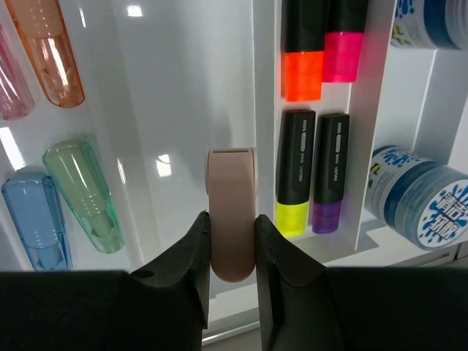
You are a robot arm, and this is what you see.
Guess how far the tray at (x=183, y=88) is from the lens. (in centimeters) Reply in plain English. Answer: Around 18.4 centimeters.
Determine the physical width of the beige block at (x=232, y=186). (in centimeters) Reply in plain English. Answer: I'd say 2.1 centimeters.
Checking: how far is the markers at (x=295, y=172) from my camera right now? (in centimeters) Reply in plain English. Answer: I'd say 22.1 centimeters.
